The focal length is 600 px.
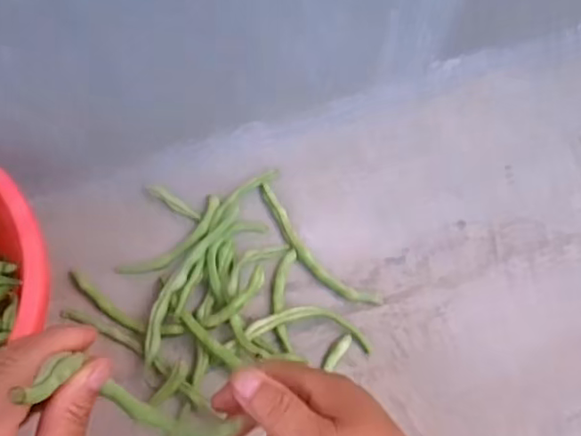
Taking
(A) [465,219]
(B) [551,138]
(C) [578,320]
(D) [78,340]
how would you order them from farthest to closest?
(B) [551,138], (A) [465,219], (C) [578,320], (D) [78,340]

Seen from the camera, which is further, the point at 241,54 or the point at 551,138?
the point at 551,138

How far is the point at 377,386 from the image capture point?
1.781 ft

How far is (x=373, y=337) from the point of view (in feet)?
1.87

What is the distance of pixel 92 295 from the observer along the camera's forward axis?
0.56 meters

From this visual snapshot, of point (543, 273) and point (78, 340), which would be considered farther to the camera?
point (543, 273)

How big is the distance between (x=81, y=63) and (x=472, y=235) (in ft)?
1.40

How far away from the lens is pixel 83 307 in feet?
1.84

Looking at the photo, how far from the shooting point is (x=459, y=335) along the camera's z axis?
58.3 cm

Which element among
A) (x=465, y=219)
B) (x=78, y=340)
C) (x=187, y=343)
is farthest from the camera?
(x=465, y=219)

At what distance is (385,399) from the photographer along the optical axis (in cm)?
53.8

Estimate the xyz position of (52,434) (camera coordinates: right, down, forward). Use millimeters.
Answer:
(-102, 93, 259)

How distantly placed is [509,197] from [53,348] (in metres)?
0.55

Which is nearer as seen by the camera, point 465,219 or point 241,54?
point 241,54

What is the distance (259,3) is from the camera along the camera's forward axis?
1.826 feet

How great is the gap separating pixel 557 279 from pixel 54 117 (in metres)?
0.52

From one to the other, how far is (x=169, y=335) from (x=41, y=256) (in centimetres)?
17.1

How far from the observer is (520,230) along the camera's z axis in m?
0.66

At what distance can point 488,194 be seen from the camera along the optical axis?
684mm

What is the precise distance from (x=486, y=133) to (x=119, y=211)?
0.44m

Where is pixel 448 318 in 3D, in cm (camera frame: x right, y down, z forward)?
(15.5, 9.8, 59.1)

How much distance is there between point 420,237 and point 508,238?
0.10 m

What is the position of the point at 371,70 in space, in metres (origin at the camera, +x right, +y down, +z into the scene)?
(0.093, -0.169, 0.695)
